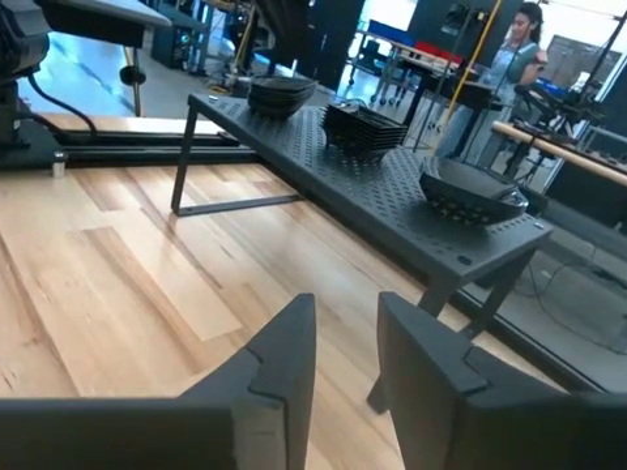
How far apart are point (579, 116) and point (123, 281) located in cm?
277.0

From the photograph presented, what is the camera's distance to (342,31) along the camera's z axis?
12.526ft

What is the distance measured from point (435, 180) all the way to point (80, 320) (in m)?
0.286

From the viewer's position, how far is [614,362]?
6.685ft

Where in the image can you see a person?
(527, 38)

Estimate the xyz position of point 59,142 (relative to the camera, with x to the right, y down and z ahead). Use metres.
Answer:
(-0.308, -0.112, 0.509)

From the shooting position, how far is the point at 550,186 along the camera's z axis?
2.679 meters

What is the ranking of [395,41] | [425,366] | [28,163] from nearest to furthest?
1. [425,366]
2. [28,163]
3. [395,41]

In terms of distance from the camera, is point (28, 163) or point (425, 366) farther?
point (28, 163)

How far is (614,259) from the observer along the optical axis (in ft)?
7.389

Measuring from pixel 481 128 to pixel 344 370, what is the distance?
2.774m

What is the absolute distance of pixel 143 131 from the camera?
63.0 cm

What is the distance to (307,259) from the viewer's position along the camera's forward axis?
0.491 m

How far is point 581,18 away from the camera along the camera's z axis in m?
3.183

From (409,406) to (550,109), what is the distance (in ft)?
9.544

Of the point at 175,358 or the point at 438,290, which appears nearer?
the point at 438,290

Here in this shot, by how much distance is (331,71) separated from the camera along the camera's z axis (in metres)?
3.993

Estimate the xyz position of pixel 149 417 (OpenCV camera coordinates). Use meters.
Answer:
(-0.013, 0.015, 0.034)
